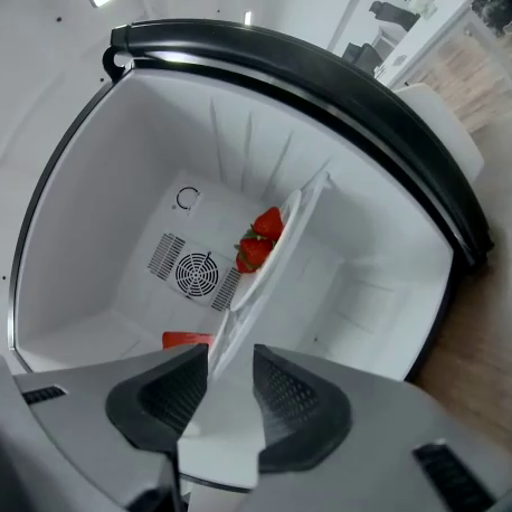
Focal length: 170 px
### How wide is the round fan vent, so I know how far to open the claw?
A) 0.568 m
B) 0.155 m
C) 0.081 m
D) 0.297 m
C

